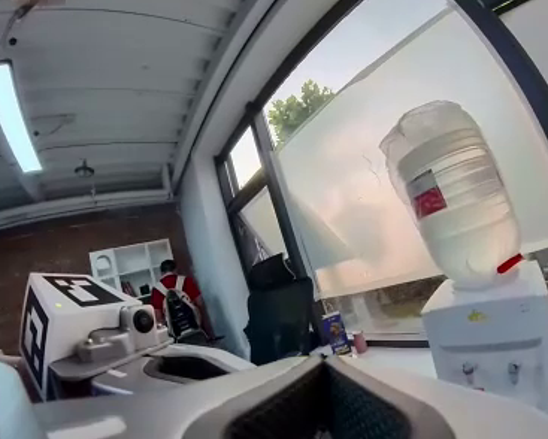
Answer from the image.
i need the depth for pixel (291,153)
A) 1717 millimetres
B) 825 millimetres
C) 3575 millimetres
A

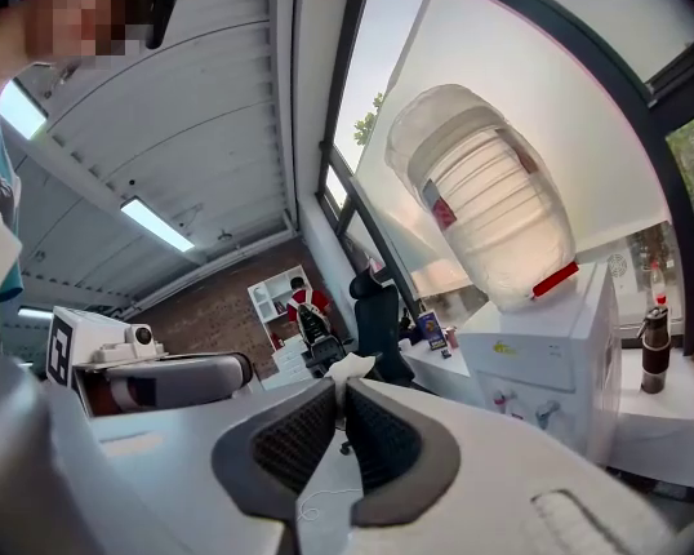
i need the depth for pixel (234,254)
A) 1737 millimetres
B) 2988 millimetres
B

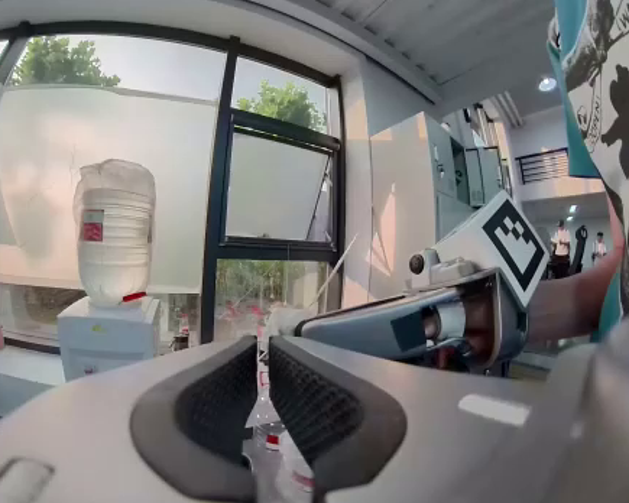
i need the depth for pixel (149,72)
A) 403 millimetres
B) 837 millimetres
B

